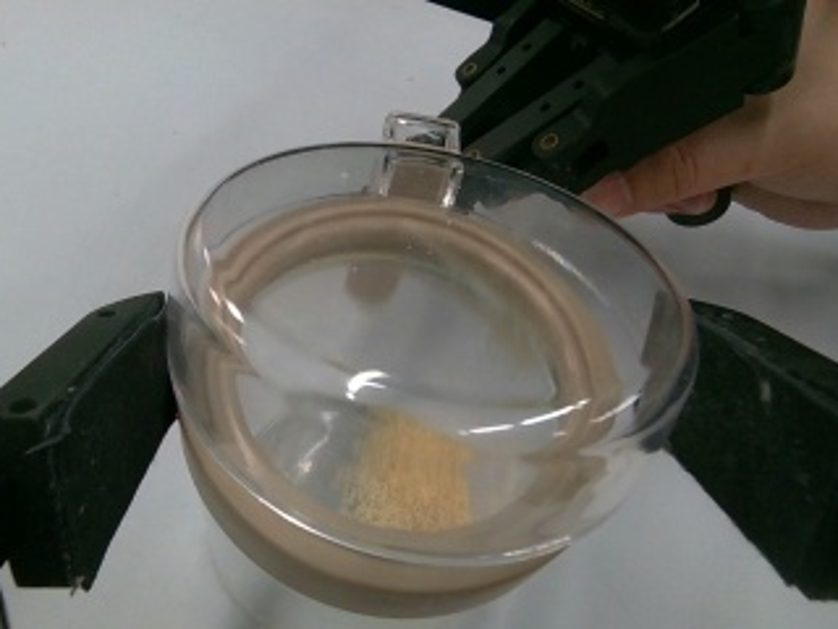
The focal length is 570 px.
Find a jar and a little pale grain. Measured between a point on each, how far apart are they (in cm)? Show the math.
Jar: at (425, 355), depth ≈ 9.1 cm
Little pale grain: at (407, 475), depth ≈ 7.8 cm
Gap across the image ≈ 1.6 cm
Depth gap = 9.1 - 7.8 = 1.3 cm
Distance = √(gap across the image² + depth gap²) = √(1.6² + 1.3²) = 2.1 cm
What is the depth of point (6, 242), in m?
0.219
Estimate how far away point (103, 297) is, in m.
0.210
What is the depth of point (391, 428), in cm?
8.0
